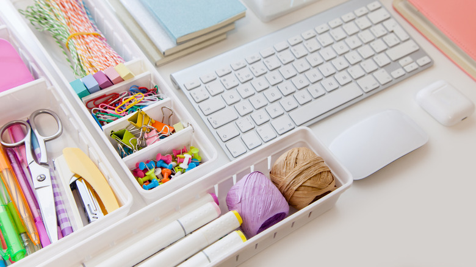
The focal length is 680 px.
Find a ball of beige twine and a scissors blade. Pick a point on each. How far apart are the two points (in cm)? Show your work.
Ball of beige twine: at (302, 177), depth ≈ 70.7 cm
Scissors blade: at (45, 198), depth ≈ 72.0 cm
Difference in the image plane ≈ 27.3 cm
Depth difference = 72.0 - 70.7 = 1.3 cm
Distance = sqrt(difference in the image plane^2 + depth difference^2) = sqrt(27.3^2 + 1.3^2) = 27.3 cm
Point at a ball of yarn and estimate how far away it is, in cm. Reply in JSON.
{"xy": [257, 203], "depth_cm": 68.8}
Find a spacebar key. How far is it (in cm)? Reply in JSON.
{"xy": [325, 103], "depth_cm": 84.3}
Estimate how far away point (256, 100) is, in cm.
83.4
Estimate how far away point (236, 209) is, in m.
0.698
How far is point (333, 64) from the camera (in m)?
0.879
